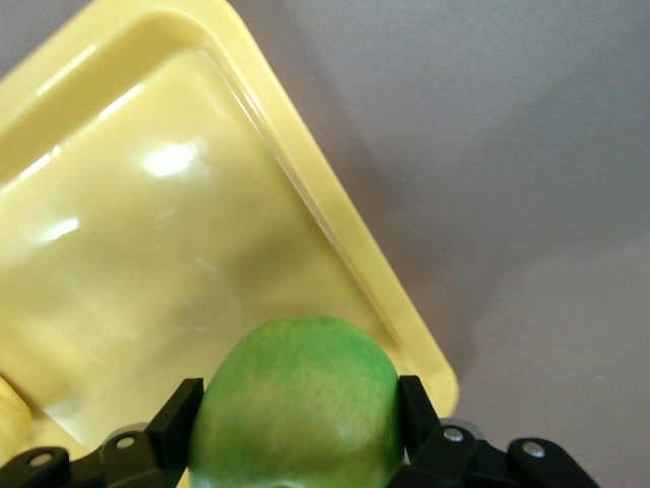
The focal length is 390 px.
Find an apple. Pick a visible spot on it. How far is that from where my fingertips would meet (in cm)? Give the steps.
Where the fingertips would meet: at (301, 388), depth: about 16.4 cm
Apple: at (296, 408), depth: about 11.6 cm
Ahead = object depth - fingertip depth = 11.6 - 16.4 = -4.8 cm
Right of the fingertips: about 0.2 cm
Down from the fingertips: about -1.2 cm
Distance = sqrt(ahead^2 + right^2 + down^2) = sqrt((-4.8)^2 + 0.2^2 + (-1.2)^2) = 5.0 cm
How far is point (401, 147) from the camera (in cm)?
19.4
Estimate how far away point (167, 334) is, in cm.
24.3
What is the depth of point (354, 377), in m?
0.126
